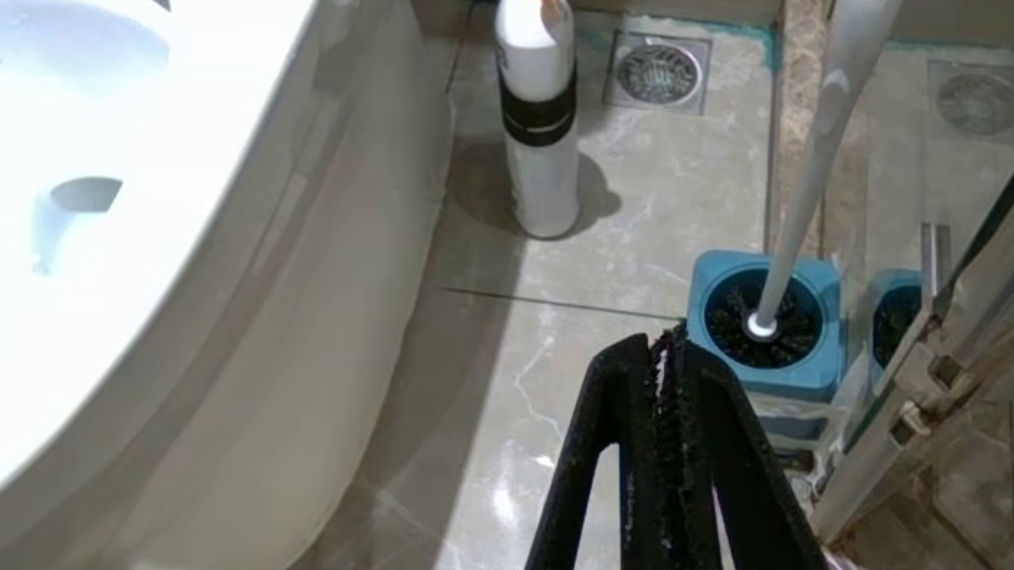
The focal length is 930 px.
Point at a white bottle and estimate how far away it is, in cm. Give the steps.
Pixel: (537, 75)
Edge pixels: (501, 93), (576, 92)
Apparent size = √((576 − 501)² + (93 − 92)²) = 75 px
Physical size ≈ 5.5 cm
Depth = focal length × physical size ÷ apparent size = 930 × 5.5 ÷ 75 = 68.2 cm
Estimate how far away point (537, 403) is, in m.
0.768
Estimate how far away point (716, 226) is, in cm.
83.9
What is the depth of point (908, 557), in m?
0.661
